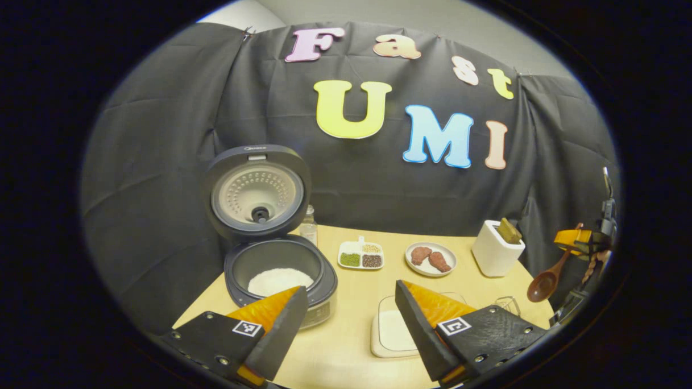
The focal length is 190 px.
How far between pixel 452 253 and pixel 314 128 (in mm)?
819

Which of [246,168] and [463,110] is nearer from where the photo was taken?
[246,168]

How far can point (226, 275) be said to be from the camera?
279 mm

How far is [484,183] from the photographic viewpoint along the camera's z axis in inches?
28.45

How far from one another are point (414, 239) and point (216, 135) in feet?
3.781

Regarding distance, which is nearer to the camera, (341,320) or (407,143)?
(341,320)

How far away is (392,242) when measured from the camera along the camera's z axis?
0.731 m

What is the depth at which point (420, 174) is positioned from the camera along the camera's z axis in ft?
2.482

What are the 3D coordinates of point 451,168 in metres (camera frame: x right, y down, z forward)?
(0.484, -0.139, 0.728)

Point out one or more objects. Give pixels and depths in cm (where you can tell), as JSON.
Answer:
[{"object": "wooden spoon", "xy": [543, 283]}, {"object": "small glass bottle", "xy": [309, 223]}, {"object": "white chopstick holder", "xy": [496, 249], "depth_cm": 44.4}, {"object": "rice cooker", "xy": [282, 274], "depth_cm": 39.3}]

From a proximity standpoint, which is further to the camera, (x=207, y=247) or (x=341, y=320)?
(x=207, y=247)

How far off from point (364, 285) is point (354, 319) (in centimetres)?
14.0

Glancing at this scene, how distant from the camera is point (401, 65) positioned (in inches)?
23.99

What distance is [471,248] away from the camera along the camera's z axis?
25.89 inches

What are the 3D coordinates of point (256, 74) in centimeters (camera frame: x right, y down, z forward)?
(-46.1, -69.1, 64.1)

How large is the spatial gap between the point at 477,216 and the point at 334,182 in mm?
778

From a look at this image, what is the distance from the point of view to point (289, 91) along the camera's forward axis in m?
0.683

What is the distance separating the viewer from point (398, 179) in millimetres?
773
